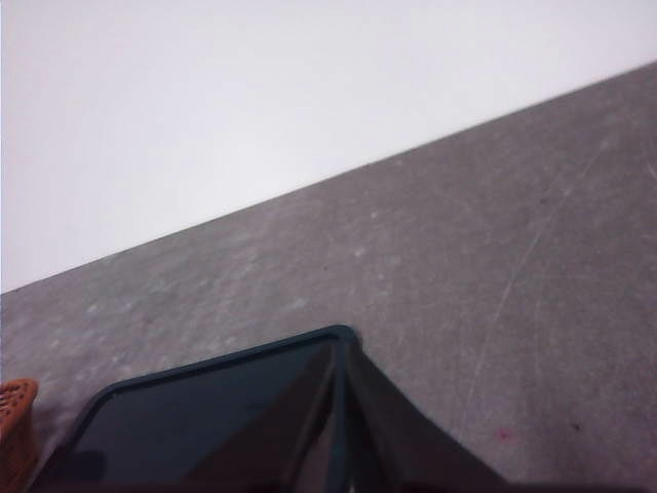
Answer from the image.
Would you say the point at (348, 457) sits under 55 cm away from the camera?
(A) No (B) Yes
-> (B) Yes
Work out which of the point at (194, 394) and the point at (552, 300) is closer to the camera.
(A) the point at (194, 394) (B) the point at (552, 300)
-> (B) the point at (552, 300)
Which one's nearer, the point at (372, 312) or the point at (439, 123)?
(A) the point at (372, 312) (B) the point at (439, 123)
-> (A) the point at (372, 312)
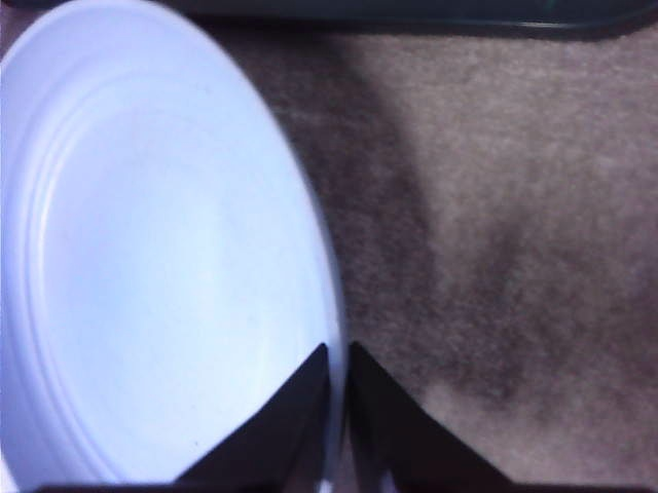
Would you say the point at (36, 400) sits under 9.1 cm away from the camera?
(A) No (B) Yes
-> (A) No
Work out which of the point at (156, 289) and the point at (612, 24) is closer to the camera.
(A) the point at (156, 289) (B) the point at (612, 24)
-> (B) the point at (612, 24)
Which one's nearer, the point at (424, 327) or the point at (71, 29)?
(A) the point at (71, 29) (B) the point at (424, 327)
-> (B) the point at (424, 327)
